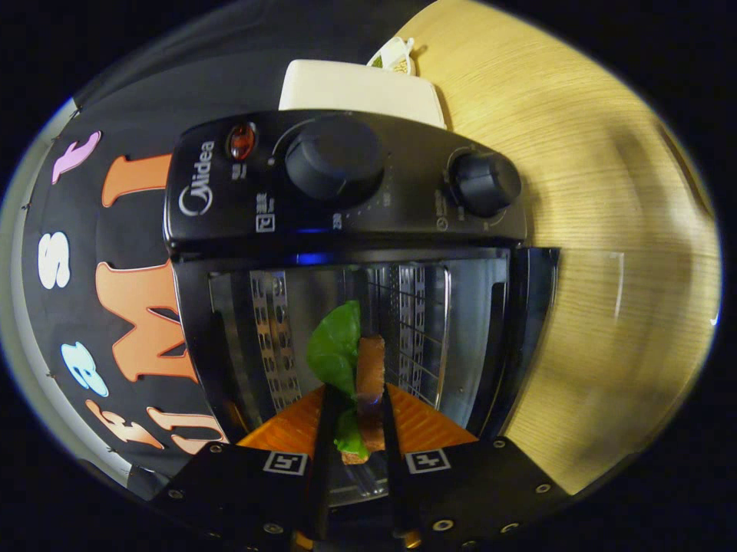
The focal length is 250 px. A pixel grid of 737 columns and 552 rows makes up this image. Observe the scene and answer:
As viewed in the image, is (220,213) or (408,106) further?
(408,106)

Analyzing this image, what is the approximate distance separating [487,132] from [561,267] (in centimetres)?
13.6

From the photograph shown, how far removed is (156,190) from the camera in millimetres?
390

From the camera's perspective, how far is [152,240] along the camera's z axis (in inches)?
15.84

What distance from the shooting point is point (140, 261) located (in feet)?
1.290

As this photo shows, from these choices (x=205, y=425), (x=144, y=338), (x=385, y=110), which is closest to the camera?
(x=385, y=110)

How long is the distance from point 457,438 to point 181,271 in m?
0.125

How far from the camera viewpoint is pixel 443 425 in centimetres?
8.6

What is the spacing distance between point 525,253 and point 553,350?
0.079 metres

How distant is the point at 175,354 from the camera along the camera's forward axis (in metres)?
0.438

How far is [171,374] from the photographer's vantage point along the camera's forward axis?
43.4 centimetres

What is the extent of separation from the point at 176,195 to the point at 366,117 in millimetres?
75

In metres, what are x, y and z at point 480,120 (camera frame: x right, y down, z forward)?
(0.099, -0.155, 0.161)

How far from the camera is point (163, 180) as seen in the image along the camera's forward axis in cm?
39.4

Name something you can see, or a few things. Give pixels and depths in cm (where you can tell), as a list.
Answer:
- food (361, 376): 12.5 cm
- red lamp (242, 140)
- glass door (533, 321)
- cream rounded box (353, 88)
- wire rack (419, 336)

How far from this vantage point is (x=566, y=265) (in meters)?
0.121

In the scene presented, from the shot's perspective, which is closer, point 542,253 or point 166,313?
point 542,253

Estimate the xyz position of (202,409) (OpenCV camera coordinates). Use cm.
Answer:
(-44.1, 40.8, 47.2)
